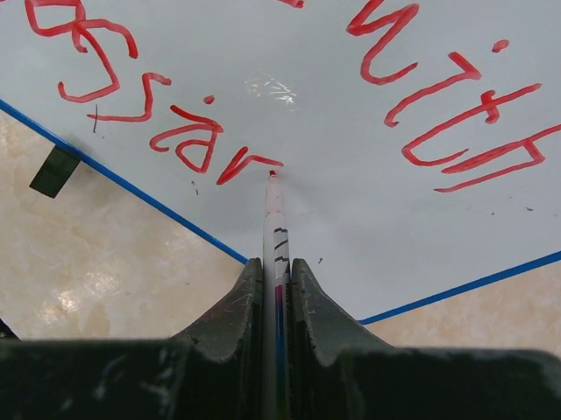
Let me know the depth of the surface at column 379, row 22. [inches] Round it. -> 5 inches
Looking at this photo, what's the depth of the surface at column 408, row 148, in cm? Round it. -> 16 centimeters
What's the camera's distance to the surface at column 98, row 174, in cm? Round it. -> 24 centimeters
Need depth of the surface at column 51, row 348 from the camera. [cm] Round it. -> 3 centimeters
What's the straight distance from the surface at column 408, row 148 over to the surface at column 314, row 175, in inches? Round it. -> 2 inches
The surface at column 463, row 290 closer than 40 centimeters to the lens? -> Yes
